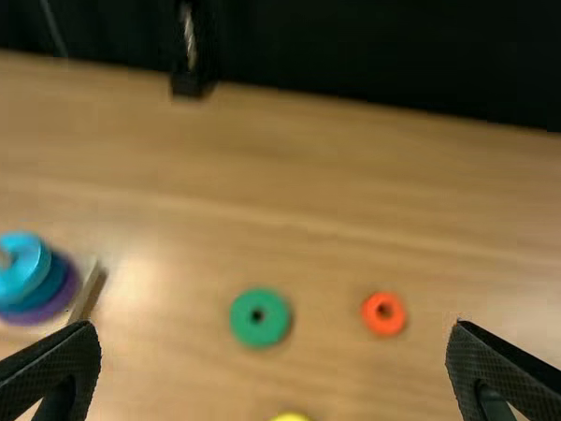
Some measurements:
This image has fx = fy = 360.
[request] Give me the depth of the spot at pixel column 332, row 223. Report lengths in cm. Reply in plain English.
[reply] The spot at pixel column 332, row 223 sits about 44.4 centimeters away.
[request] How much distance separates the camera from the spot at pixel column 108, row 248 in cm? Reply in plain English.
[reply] 40.4 centimeters from the camera.
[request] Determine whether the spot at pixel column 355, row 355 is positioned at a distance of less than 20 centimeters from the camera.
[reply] nope
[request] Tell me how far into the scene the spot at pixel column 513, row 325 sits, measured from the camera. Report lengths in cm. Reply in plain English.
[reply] Approximately 38.7 centimeters.
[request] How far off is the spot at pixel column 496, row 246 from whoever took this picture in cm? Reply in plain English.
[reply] Somewhere near 44.2 centimeters.
